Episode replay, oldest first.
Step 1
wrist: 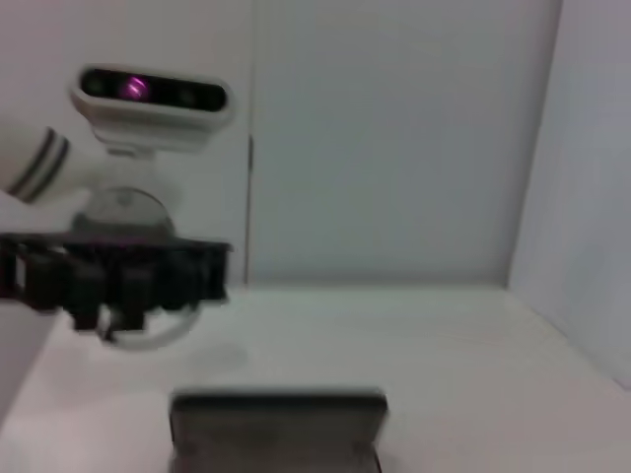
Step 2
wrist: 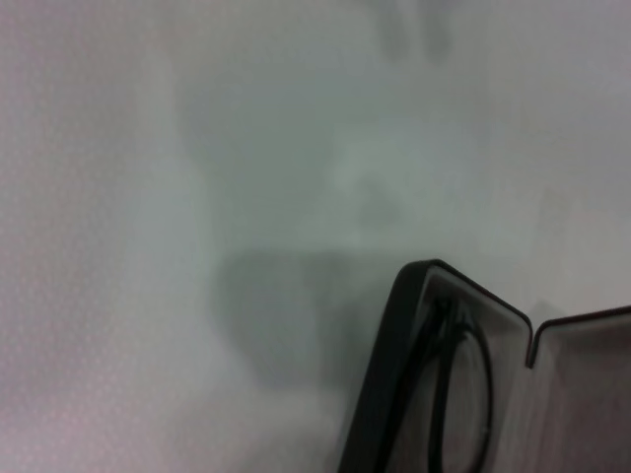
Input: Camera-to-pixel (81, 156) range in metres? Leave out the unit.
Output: 0.194
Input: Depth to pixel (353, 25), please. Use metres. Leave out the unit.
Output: 0.251
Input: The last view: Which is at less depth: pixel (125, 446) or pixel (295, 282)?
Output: pixel (125, 446)
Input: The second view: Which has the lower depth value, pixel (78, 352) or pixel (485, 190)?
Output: pixel (78, 352)
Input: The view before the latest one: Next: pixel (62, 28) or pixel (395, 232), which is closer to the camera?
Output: pixel (62, 28)
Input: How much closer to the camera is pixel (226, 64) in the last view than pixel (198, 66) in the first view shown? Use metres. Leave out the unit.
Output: 0.529
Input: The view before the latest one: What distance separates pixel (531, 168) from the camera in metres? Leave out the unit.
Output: 0.871
